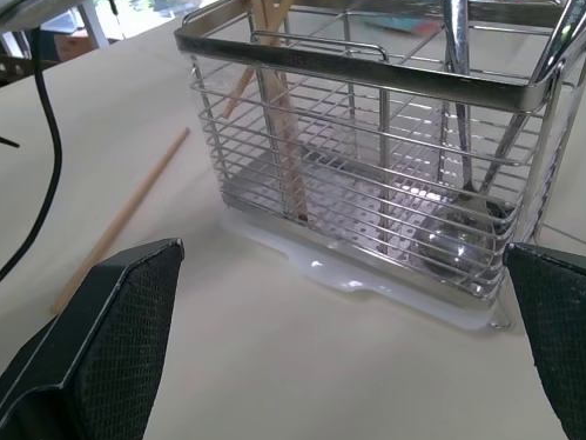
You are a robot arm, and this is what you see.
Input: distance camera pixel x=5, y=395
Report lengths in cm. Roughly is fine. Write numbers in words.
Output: Five centimetres
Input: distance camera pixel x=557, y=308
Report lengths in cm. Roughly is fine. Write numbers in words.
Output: Eight centimetres
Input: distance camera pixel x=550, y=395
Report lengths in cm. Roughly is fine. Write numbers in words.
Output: Nine centimetres
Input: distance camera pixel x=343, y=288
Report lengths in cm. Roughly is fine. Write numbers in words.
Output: Twenty-eight centimetres
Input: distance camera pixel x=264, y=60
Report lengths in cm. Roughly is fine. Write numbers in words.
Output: Twenty-three centimetres
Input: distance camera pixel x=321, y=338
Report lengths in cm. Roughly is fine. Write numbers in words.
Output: Twenty-six centimetres
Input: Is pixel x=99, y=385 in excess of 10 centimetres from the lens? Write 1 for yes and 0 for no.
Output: 0
